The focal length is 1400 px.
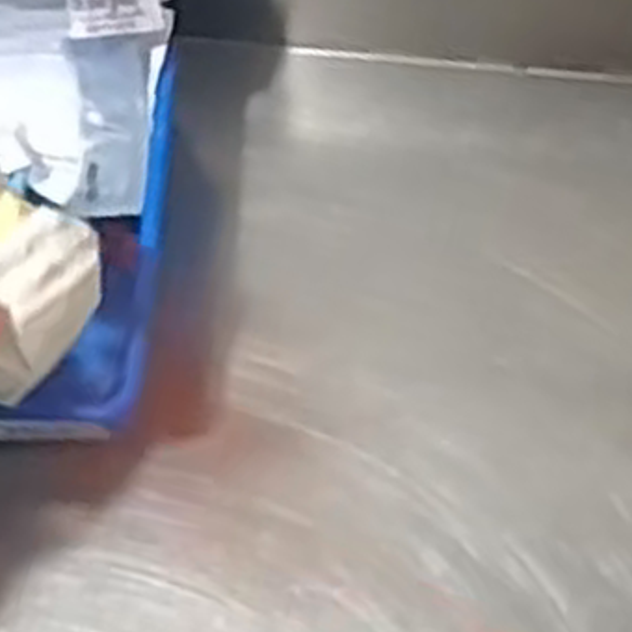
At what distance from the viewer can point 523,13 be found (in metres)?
0.65

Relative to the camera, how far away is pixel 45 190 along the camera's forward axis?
1.975 feet

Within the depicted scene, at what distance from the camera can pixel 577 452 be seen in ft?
1.81

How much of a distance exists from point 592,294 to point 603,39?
14.4 centimetres

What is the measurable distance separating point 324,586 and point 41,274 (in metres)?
0.17

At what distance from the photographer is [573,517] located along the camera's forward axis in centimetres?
54.6

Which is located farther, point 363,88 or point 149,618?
point 363,88

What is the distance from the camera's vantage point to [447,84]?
62.3 centimetres

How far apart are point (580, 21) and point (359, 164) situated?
0.439 feet

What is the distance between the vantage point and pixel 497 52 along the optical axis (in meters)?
0.66

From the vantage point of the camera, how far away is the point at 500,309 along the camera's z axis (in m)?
0.58

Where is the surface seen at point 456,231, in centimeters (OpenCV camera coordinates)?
(6.0, -3.6, 59.7)

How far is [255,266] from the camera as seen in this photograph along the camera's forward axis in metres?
0.60

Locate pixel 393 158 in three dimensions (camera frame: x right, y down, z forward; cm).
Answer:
(3.4, -6.9, 61.2)

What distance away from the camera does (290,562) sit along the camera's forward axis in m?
0.56

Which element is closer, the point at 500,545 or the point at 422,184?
the point at 500,545

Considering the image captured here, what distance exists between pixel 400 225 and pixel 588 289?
0.278 feet

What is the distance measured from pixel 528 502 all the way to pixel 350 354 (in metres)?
0.10

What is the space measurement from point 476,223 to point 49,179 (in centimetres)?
18.4

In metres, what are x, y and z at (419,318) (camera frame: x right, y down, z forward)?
(0.043, 0.001, 0.584)
